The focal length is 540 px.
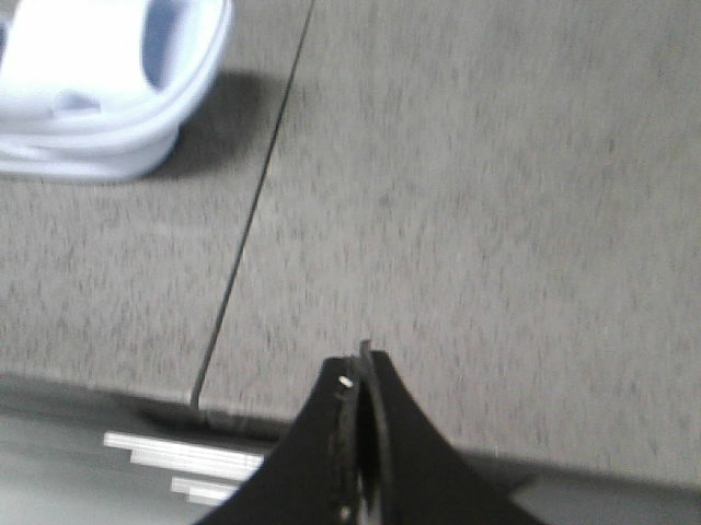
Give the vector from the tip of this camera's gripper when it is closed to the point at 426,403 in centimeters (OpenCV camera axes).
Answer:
(3.9, 5.0, 17.1)

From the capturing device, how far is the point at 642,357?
0.30m

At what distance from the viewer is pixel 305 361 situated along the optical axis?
299mm

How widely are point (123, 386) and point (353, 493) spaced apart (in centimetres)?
24.1

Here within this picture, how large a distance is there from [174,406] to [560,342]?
0.22 metres

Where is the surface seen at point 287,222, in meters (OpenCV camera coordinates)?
(-0.038, -0.017, 0.347)

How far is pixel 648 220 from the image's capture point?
0.35 metres

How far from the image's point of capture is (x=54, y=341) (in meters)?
0.30

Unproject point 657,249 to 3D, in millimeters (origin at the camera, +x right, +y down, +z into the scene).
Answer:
(193, 0, 338)

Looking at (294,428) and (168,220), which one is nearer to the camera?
(294,428)

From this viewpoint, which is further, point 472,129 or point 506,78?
point 506,78

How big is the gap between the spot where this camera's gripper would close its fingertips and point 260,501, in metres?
0.05

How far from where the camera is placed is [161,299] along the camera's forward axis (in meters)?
0.32

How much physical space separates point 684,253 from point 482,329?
0.14m

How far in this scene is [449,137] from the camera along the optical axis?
0.39 m

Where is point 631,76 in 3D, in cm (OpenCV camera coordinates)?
(22.1, -13.5, 42.2)

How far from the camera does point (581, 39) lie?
0.44m

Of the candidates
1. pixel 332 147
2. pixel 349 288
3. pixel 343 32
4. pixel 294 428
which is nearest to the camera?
pixel 294 428

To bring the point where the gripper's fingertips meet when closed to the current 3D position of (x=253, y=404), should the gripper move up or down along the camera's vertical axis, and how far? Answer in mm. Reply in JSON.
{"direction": "down", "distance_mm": 50}

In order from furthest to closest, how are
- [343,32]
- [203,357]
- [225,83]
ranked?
[343,32] → [225,83] → [203,357]

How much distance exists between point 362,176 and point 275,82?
0.11 metres

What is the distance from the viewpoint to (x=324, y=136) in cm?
38.6

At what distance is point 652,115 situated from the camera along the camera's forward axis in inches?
15.76

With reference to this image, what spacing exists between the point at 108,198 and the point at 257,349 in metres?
0.15

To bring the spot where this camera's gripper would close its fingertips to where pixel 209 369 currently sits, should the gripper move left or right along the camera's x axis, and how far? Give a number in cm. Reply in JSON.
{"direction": "left", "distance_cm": 7.8}

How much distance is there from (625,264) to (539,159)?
9.2 centimetres

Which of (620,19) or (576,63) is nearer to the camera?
(576,63)
